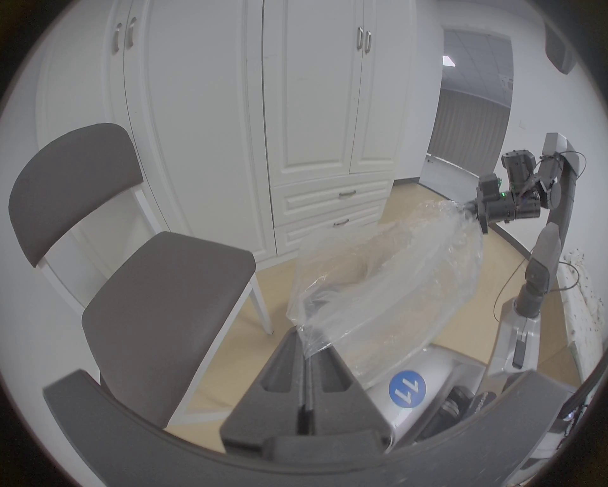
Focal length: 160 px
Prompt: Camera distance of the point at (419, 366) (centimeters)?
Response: 30.4 centimeters

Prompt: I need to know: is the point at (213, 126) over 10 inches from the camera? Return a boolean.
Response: true

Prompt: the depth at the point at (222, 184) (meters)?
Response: 0.505 meters

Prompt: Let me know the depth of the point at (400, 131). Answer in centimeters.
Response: 71.8 centimeters

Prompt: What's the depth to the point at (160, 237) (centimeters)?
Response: 38.4 centimeters

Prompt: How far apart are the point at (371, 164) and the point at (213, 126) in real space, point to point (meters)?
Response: 0.731 meters

